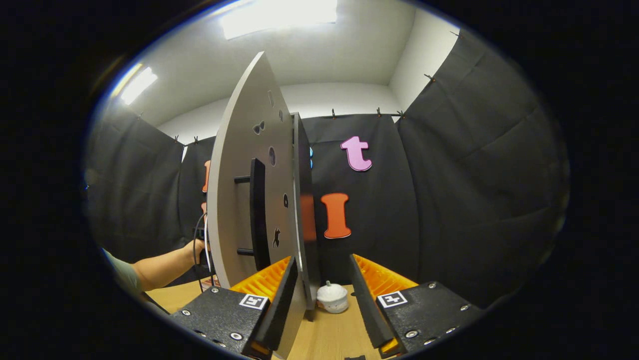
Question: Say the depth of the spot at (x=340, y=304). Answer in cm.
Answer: 32.0 cm

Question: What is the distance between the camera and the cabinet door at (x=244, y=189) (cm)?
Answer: 14.4 cm

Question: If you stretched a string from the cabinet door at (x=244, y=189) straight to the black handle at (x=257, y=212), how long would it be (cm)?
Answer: 3.6 cm

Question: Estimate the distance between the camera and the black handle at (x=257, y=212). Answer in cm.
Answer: 12.4 cm

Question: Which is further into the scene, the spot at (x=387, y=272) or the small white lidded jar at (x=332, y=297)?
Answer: the small white lidded jar at (x=332, y=297)

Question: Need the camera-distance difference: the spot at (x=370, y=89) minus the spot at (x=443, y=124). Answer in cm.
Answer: 81.3 cm

